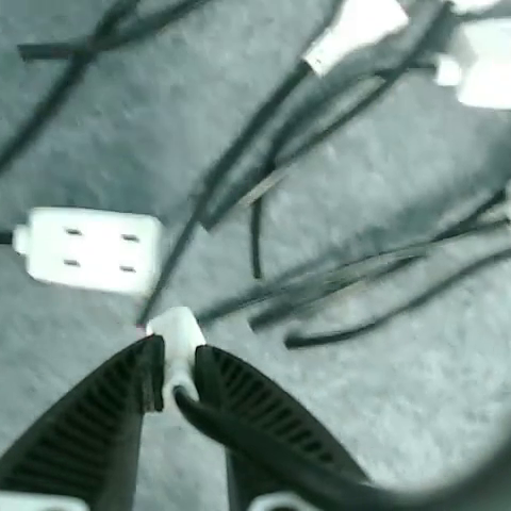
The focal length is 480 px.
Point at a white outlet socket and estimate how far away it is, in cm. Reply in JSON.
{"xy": [87, 247], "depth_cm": 19.3}
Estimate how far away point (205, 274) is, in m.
0.206
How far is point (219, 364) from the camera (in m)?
0.114
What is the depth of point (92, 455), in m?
0.087
